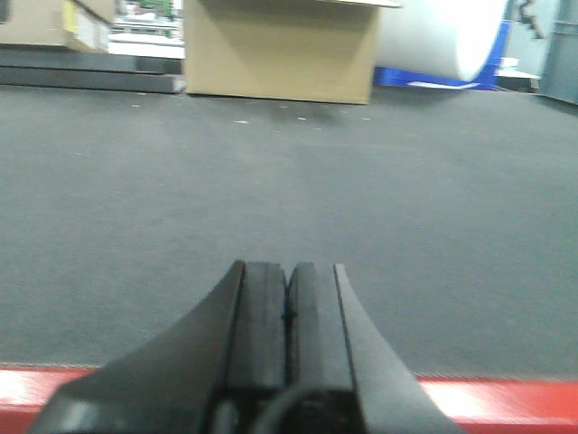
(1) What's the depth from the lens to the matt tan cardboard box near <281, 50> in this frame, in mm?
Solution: Roughly 1031 mm from the viewpoint.
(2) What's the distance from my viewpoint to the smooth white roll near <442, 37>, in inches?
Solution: Roughly 46.0 in.
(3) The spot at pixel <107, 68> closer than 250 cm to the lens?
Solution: yes
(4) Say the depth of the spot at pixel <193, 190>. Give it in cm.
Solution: Around 52.7 cm.
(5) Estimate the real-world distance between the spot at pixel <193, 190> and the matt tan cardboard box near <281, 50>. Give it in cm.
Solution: Around 61.2 cm, point to point.
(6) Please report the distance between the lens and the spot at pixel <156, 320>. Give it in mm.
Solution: I'd estimate 310 mm.
